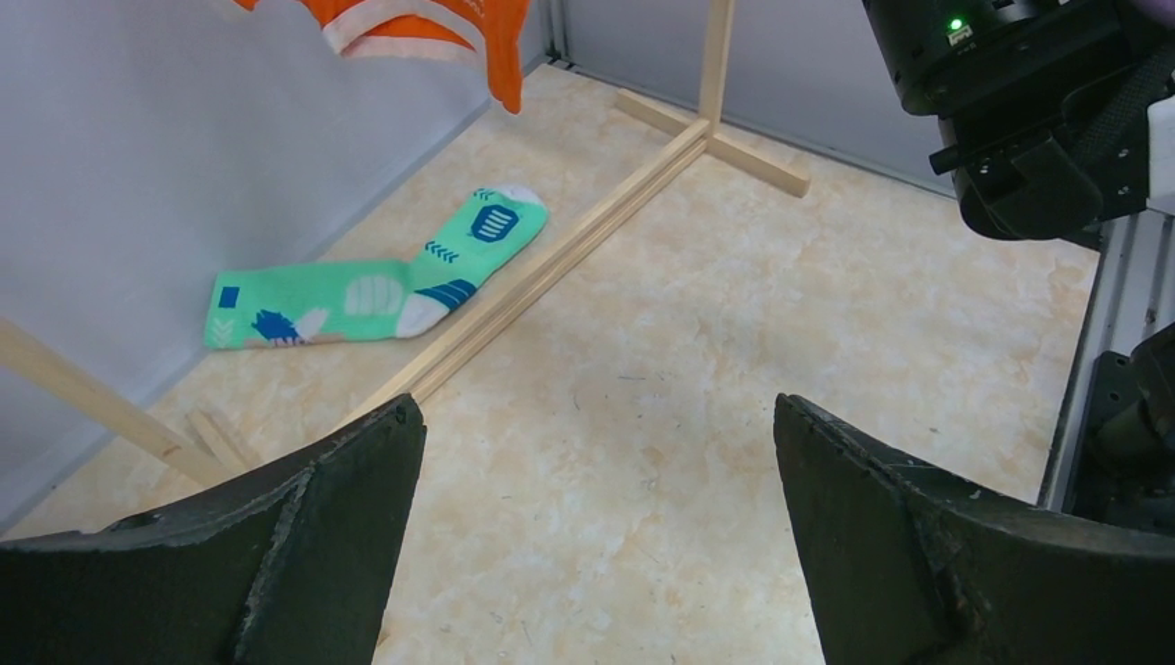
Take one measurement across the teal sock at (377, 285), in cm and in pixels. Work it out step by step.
Physical size ≈ 34.6 cm
Edges: (205, 341), (537, 234)
Apparent size = √((537 - 205)² + (341 - 234)²) = 349 px
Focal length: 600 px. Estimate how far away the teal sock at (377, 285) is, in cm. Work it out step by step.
Depth = focal length × physical size / apparent size = 600 × 34.6 / 349 = 59.5 cm
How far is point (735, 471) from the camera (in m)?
0.495
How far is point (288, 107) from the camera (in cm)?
59.0
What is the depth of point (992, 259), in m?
0.606
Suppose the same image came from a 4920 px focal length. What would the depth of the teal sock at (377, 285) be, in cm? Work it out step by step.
Depth = focal length × physical size / apparent size = 4920 × 34.6 / 349 = 487.8 cm
